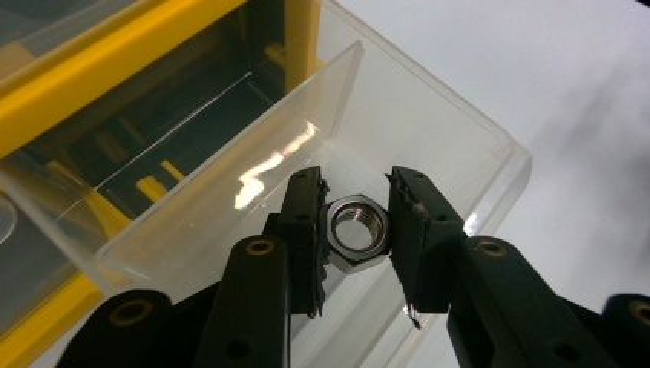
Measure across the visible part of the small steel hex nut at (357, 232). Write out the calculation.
Actual size ~ 2.2 cm
Endpoints: (357, 195), (357, 270)
Size in the image = 270 - 195 = 75 px
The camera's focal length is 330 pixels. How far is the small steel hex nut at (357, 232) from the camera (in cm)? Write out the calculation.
Distance from the camera = focal length * actual size / size in the image = 330 * 2.2 / 75 = 9.7 cm
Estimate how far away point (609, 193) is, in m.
0.225
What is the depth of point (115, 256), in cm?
9.3
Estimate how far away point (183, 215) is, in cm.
11.4
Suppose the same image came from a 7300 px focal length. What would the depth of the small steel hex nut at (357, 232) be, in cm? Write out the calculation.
Distance from the camera = focal length * actual size / size in the image = 7300 * 2.2 / 75 = 214.1 cm
